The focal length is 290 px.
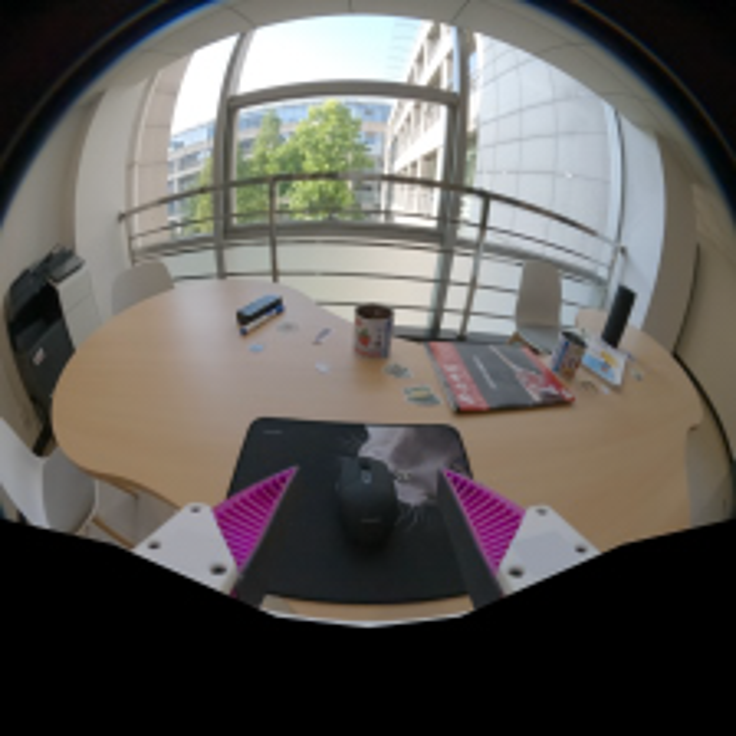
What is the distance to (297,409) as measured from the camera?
1.385 ft

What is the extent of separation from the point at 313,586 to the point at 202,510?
0.667 ft

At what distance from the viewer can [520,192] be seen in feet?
4.786

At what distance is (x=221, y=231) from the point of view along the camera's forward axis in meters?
1.606

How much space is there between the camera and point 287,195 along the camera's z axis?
1.484 m

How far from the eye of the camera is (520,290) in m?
1.352

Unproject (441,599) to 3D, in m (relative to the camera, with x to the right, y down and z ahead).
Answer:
(0.073, 0.232, 0.206)

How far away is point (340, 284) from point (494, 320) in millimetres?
1129

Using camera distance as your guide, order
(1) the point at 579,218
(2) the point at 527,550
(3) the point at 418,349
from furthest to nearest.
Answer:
1. (1) the point at 579,218
2. (3) the point at 418,349
3. (2) the point at 527,550

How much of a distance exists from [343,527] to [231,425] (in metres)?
0.223

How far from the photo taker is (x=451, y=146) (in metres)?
1.320

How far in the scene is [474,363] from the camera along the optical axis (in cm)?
54.7

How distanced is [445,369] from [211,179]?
1.915 meters

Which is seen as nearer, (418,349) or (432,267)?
(418,349)

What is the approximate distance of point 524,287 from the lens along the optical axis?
1342 mm

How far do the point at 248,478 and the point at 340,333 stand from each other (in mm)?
379

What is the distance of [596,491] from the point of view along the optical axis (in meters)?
0.295

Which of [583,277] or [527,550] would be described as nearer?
[527,550]

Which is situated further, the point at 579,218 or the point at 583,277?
the point at 583,277

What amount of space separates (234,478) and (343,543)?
155 millimetres

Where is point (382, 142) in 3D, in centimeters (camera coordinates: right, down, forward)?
(8.6, -135.0, 133.5)

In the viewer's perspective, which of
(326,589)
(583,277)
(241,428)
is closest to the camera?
(326,589)

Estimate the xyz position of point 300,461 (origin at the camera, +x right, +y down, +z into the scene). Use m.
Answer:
(-0.085, 0.119, 0.342)
